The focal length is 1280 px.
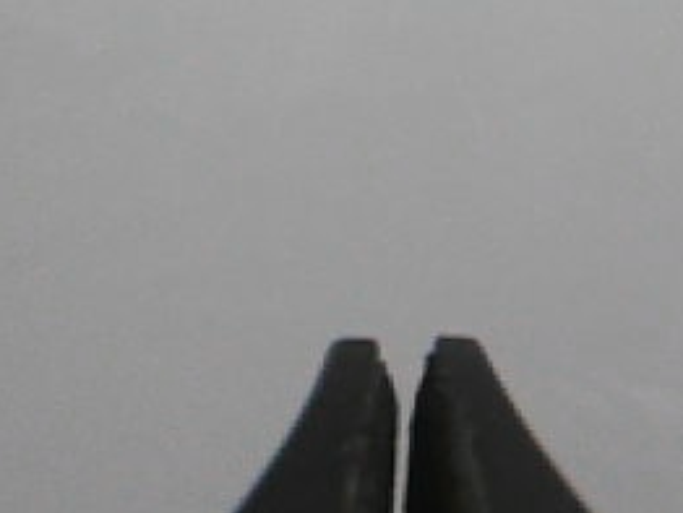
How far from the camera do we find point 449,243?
0.969 ft

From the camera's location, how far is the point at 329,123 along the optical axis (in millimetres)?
293

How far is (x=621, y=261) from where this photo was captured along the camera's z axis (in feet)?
0.961

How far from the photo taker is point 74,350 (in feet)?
1.007

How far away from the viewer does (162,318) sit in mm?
304

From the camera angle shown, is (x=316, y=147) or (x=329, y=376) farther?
(x=316, y=147)

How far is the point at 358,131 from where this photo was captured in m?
0.293

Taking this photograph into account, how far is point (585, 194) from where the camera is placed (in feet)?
0.954

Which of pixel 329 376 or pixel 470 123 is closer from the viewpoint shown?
pixel 329 376

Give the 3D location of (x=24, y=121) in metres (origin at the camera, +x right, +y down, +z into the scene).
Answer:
(-0.072, -0.031, 0.298)

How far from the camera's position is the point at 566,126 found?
0.289 metres

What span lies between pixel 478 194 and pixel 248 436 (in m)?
0.077

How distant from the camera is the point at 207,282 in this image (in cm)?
30.1

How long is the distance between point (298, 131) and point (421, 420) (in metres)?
0.197

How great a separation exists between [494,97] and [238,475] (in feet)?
0.344

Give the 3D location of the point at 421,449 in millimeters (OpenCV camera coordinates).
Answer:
(6, 14, 101)

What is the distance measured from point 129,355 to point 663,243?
0.125 metres

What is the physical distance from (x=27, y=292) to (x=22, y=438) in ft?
0.112

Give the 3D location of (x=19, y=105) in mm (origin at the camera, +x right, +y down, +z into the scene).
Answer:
(-74, -35, 297)

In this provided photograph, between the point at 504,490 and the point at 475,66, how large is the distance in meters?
0.209
